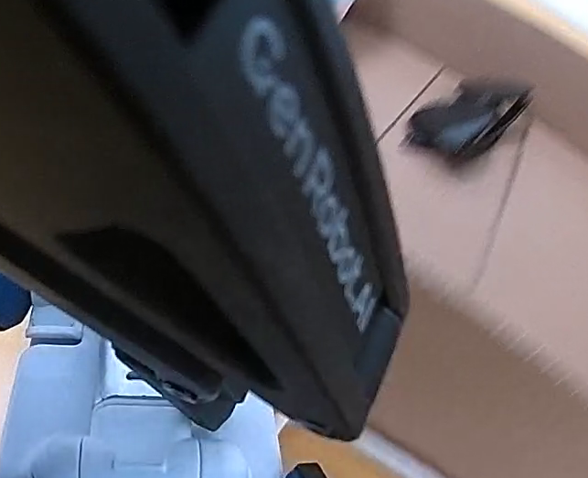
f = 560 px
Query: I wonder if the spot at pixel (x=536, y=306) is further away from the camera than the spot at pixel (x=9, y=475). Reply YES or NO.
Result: YES
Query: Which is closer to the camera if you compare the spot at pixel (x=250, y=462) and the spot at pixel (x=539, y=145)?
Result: the spot at pixel (x=250, y=462)
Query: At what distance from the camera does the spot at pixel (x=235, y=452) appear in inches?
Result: 4.6 inches
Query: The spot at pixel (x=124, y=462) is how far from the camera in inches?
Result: 4.2 inches
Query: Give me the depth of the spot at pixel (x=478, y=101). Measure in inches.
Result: 15.0 inches
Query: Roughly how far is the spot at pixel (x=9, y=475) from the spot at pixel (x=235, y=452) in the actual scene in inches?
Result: 2.0 inches
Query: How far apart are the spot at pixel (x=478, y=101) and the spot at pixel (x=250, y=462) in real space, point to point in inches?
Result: 13.3 inches
